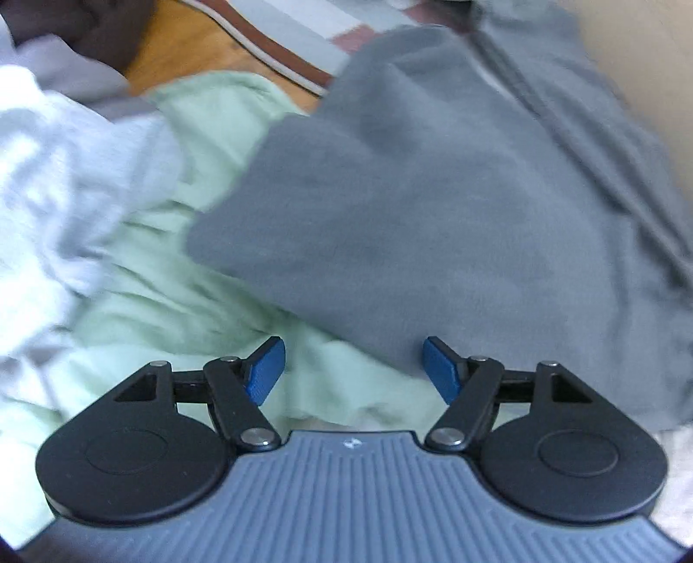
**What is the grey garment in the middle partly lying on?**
A pale green cloth

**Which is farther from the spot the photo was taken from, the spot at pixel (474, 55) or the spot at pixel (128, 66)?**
spot at pixel (474, 55)

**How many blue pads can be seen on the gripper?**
Two

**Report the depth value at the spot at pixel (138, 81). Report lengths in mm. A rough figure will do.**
191

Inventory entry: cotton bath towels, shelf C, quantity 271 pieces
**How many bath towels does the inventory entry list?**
The entry lists 271 pieces.

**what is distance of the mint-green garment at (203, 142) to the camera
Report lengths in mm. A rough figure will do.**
198

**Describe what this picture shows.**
A robot gripper is held over several loosely spread clothes in different colours.

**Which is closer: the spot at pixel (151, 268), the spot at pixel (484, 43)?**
spot at pixel (151, 268)

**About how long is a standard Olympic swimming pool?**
50 metres

